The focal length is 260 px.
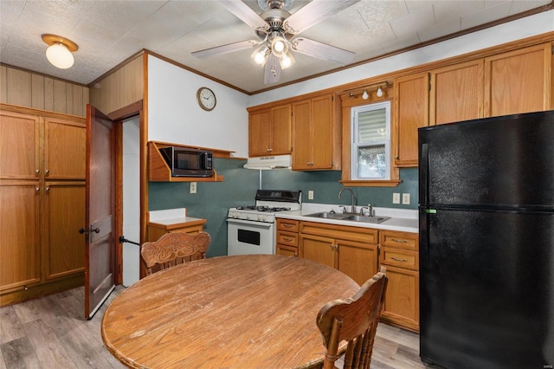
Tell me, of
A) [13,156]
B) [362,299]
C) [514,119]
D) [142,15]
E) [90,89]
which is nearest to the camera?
[362,299]

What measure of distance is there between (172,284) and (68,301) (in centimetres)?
243

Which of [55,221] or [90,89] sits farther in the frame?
[90,89]

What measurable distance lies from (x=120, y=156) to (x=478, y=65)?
3.78 meters

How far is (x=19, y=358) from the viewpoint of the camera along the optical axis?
192 centimetres

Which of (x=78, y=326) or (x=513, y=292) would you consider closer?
(x=513, y=292)

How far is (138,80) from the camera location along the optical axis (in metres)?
2.69

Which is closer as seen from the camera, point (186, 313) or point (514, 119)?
point (186, 313)

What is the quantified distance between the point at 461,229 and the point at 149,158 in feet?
8.97

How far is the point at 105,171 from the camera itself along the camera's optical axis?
2857 millimetres

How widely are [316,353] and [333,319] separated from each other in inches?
7.9

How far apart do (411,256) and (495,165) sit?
98cm

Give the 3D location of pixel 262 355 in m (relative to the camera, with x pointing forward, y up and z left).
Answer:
(0.79, -0.52, 0.04)

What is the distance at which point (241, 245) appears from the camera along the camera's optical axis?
3.36 metres

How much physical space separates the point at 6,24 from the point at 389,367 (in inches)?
159

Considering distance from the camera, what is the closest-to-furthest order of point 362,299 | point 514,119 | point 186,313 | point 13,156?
point 362,299
point 186,313
point 514,119
point 13,156

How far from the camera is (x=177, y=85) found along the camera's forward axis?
9.62 feet

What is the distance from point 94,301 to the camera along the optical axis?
2.57 metres

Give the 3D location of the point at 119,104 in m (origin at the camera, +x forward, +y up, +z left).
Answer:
(2.99, 0.91, 1.80)

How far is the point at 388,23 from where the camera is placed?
2.17 m

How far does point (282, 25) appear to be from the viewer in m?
1.68

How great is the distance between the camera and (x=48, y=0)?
6.21 feet

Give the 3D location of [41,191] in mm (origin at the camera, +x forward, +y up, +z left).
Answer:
(2893, -81, 2607)
